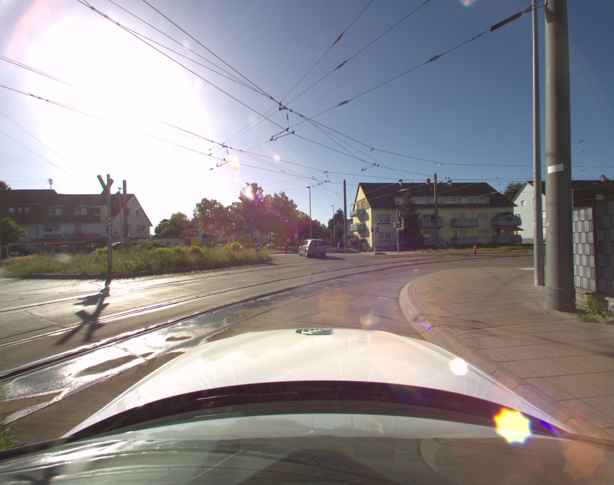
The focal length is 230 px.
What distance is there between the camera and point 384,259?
655 inches

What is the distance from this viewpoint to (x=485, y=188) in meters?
41.7

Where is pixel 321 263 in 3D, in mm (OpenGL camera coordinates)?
(665, -1422, -14561)

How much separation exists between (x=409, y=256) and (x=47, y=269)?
2154 cm

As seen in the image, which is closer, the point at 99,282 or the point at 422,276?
the point at 422,276

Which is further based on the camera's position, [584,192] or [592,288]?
[584,192]

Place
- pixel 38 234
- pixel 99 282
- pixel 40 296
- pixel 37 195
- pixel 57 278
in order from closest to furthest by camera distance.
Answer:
pixel 40 296
pixel 99 282
pixel 57 278
pixel 38 234
pixel 37 195

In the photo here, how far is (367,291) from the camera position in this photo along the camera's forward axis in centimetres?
689

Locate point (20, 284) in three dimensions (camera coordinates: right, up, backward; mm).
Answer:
(-10654, -1576, -8411)

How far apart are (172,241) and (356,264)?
43.7 m

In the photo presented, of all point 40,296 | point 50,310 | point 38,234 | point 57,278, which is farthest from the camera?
point 38,234

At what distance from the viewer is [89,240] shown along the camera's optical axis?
112 feet

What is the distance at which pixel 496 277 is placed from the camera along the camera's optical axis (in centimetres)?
727

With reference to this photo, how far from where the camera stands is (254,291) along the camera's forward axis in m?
6.97

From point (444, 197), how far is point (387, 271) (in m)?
33.4

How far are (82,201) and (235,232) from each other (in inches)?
1189

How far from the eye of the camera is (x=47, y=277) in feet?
31.4

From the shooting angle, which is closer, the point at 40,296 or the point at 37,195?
the point at 40,296

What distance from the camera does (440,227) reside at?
37.1 meters

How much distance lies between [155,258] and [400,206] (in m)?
33.6

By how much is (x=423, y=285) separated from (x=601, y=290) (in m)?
3.35

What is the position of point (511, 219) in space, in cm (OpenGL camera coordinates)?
(3180, 346, -3653)

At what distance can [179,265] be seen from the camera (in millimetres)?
12382
